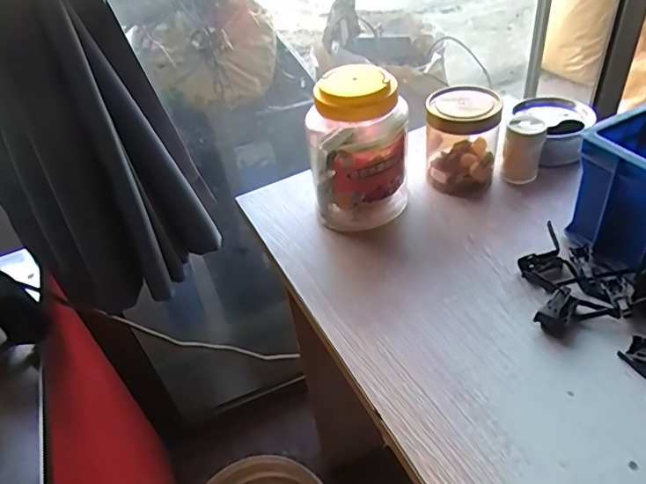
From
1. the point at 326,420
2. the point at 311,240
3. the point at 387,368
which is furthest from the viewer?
the point at 326,420

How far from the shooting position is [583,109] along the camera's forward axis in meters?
0.654

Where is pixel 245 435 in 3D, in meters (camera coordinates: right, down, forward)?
(-0.192, 0.481, 1.276)

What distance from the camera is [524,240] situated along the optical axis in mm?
563

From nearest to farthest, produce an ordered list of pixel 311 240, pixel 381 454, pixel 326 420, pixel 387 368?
pixel 387 368 < pixel 311 240 < pixel 381 454 < pixel 326 420

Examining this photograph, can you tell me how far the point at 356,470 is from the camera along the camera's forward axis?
111.7 centimetres

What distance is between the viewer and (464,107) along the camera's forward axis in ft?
1.950

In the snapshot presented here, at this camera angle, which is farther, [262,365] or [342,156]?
[262,365]

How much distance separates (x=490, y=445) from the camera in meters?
0.401

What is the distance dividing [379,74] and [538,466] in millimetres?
384

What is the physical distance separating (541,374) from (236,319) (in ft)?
3.325

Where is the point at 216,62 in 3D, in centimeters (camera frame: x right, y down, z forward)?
(-21.4, -36.1, 102.6)

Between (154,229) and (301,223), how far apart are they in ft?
0.639

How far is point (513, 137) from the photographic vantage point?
61.7 cm

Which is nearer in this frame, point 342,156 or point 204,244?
point 342,156

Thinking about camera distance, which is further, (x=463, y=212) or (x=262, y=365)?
(x=262, y=365)

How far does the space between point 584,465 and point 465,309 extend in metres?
0.167

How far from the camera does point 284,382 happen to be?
4.190 feet

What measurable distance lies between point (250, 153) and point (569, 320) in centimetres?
91.5

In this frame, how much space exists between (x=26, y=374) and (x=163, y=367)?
69.0 centimetres

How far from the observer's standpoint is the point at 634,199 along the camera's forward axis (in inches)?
17.90

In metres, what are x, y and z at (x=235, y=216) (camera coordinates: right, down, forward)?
(-0.175, -0.050, 1.025)

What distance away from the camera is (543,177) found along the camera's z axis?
2.106ft
